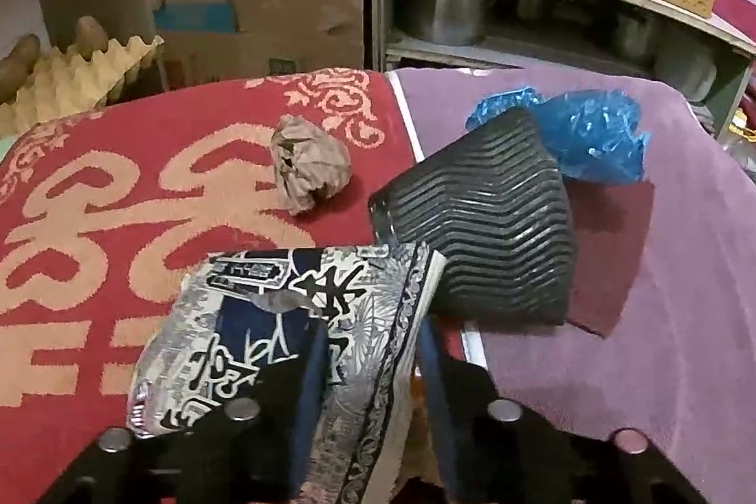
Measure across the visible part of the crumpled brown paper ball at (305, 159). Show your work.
Real span: about 4.8 cm
Edge pixels: (281, 119), (328, 198)
Span in the image = sqrt((328 - 281)^2 + (198 - 119)^2) = 92 px
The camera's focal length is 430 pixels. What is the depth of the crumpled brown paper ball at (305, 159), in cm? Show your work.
Depth = focal length * real span / span in the image = 430 * 4.8 / 92 = 22.4 cm
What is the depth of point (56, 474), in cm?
12.0
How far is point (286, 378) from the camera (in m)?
0.089
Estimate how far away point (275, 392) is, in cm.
8.5
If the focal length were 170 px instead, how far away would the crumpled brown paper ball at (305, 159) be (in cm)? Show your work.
Depth = focal length * real span / span in the image = 170 * 4.8 / 92 = 8.9 cm
